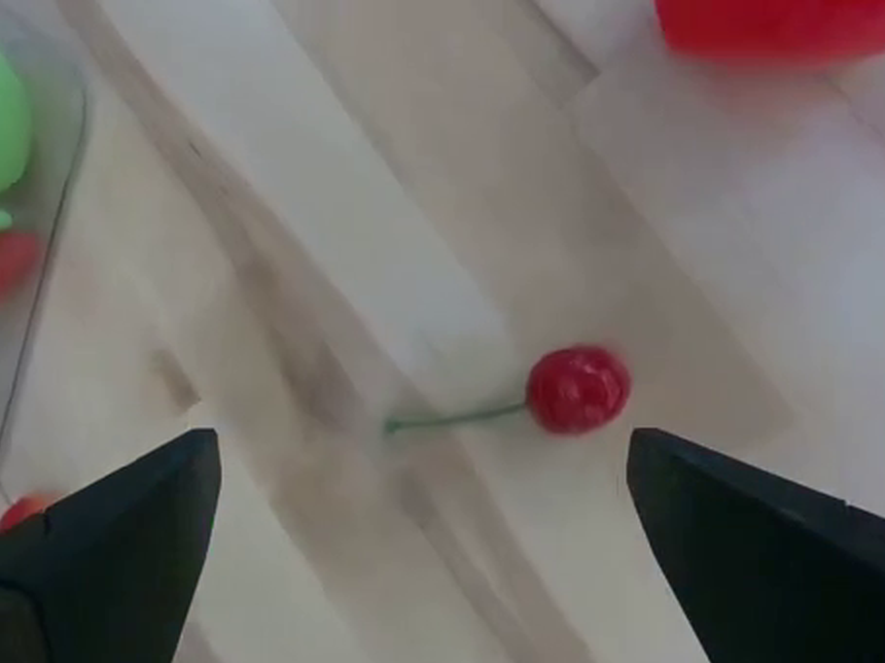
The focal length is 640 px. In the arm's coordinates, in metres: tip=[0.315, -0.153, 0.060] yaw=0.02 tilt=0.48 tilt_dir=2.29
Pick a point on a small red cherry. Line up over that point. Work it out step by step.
Small red cherry: at (576, 389)
Going straight down, the gripper lands at: (499, 415)
Offset right in the image ≈ 0.020 m
Offset up in the image ≈ 0.009 m
Image right, in the arm's axes = (cos(yaw), sin(yaw)) = (cos(0.02), sin(0.02)) = (1.000, 0.020)
Image up, in the arm's axes = (-sin(yaw), cos(yaw)) = (-0.020, 1.000)
Move = offset right × image right + offset up × image up = 0.020 × (1.000, 0.020) + 0.009 × (-0.020, 1.000) = (0.020, 0.009) m
Goal = tip + move = (0.315, -0.153) + (0.020, 0.009) = (0.335, -0.144) m
Distance to move = √(0.020² + 0.009²) = 0.022 m
Lined up to begin with (within 0.02 m)? 0.022 ≥ 0.02, so no
